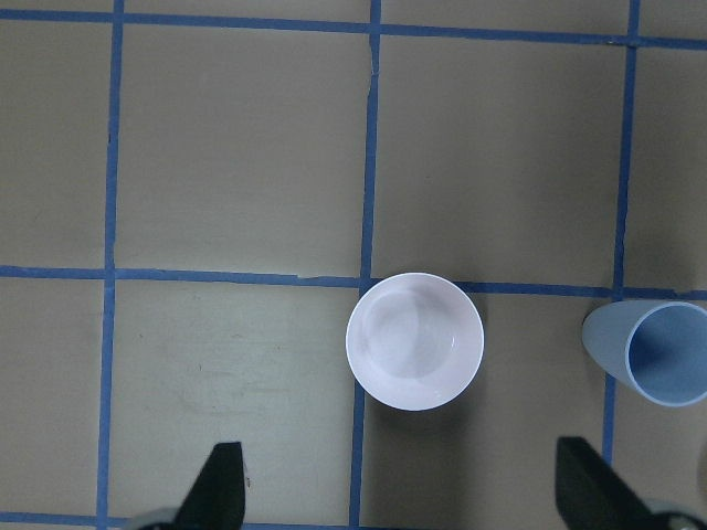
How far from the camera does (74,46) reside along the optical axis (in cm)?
47.5

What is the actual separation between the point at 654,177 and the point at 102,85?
52.5 centimetres

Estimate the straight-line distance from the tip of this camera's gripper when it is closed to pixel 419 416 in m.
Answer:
0.34

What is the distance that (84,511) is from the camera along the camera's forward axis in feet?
1.59

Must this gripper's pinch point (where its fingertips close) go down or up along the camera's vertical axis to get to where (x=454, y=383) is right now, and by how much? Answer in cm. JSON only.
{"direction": "down", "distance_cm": 4.5}

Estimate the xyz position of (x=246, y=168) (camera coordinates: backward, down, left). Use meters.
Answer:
(-0.479, -0.092, 0.102)

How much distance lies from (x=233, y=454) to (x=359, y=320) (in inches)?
12.98

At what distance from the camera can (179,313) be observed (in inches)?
18.95

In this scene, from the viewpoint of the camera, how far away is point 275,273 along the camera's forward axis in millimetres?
482

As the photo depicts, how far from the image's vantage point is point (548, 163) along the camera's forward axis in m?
0.48

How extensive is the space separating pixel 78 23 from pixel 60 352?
30.8cm

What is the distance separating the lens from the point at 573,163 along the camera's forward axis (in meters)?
0.48

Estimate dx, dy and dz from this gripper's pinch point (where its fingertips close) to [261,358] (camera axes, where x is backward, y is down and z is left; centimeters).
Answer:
(-32.3, 2.9, 10.2)

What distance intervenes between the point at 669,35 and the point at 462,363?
366 millimetres

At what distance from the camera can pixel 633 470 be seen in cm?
49.1

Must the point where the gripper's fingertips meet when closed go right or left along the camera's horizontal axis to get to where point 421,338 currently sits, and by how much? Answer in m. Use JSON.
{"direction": "right", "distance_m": 0.049}

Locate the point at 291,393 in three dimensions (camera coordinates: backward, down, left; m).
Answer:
(-0.484, 0.120, 0.062)

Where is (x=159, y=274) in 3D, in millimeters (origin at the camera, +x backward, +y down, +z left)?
(-480, 7, 184)

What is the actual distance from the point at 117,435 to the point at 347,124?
36.5cm

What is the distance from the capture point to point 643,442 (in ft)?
1.61

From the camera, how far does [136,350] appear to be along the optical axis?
0.48 m

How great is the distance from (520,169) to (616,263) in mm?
128
